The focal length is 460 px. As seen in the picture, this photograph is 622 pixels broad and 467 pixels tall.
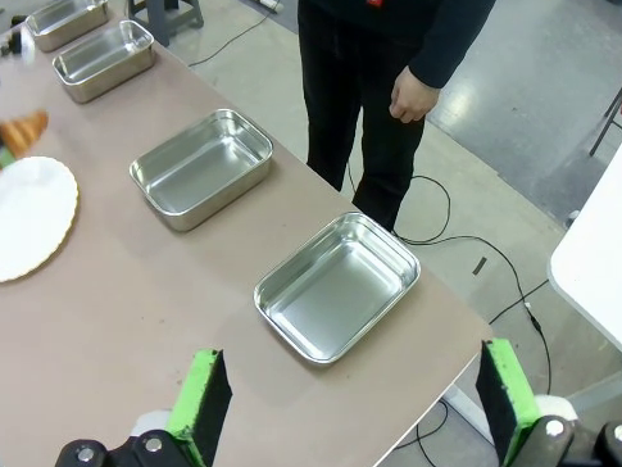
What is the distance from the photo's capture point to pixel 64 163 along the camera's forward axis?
0.686 meters

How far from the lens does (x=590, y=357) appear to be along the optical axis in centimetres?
143.1

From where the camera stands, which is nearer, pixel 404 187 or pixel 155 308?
pixel 155 308

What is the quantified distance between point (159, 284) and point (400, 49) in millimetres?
613

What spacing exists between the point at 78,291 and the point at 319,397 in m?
0.346

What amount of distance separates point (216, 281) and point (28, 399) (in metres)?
0.298

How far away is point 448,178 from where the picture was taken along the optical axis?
1.844 m

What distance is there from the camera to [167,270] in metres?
0.596

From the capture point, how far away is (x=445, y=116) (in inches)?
80.99

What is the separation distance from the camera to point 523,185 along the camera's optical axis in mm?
1851

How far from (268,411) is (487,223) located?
4.773 feet

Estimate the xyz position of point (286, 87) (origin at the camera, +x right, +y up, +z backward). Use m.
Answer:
(-0.119, 0.688, -2.122)

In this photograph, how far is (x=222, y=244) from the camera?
61.9cm

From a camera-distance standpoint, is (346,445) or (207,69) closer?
(346,445)

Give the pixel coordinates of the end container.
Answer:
[67,17]

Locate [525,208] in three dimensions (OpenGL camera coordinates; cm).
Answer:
(88.5, 10.3, -178.0)

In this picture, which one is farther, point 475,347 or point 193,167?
point 193,167

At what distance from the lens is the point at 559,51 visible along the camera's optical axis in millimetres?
2443
